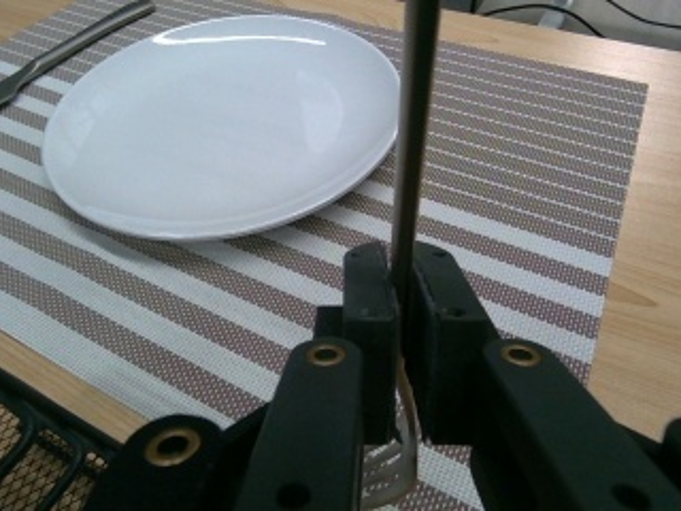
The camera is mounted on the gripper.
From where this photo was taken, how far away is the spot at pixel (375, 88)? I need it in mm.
Close to 275 mm.
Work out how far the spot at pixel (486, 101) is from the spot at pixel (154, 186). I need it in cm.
Around 19.9 cm, point to point.
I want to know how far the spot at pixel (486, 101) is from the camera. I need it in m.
About 0.281 m.
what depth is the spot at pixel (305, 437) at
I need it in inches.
It's 2.2 in away.
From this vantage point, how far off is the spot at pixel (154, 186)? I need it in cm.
The spot at pixel (154, 186) sits about 24.6 cm away.
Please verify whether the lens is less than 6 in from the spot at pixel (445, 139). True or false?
False.
